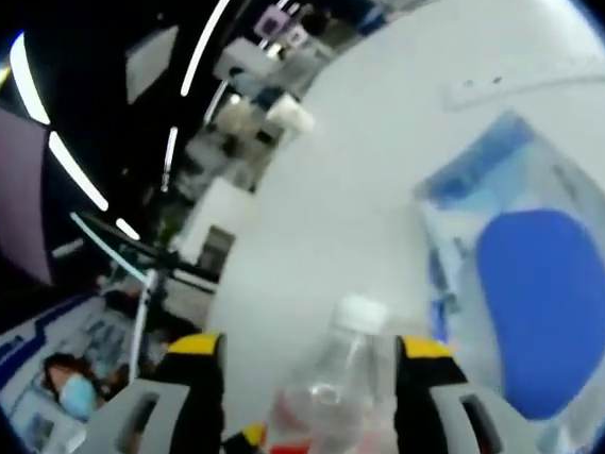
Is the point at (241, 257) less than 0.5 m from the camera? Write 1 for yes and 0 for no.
1
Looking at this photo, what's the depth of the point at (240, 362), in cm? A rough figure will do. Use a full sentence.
In camera coordinates, the point at (240, 362) has a depth of 25 cm.
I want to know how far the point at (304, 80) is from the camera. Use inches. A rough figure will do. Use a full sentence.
From the viewpoint of this photo, the point at (304, 80) is 87 in away.
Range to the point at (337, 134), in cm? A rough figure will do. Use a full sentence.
The depth of the point at (337, 134) is 32 cm.
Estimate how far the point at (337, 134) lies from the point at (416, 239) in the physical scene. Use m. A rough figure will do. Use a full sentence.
The point at (416, 239) and the point at (337, 134) sit about 0.24 m from each other.
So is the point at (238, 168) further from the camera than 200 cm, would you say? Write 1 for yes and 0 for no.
1
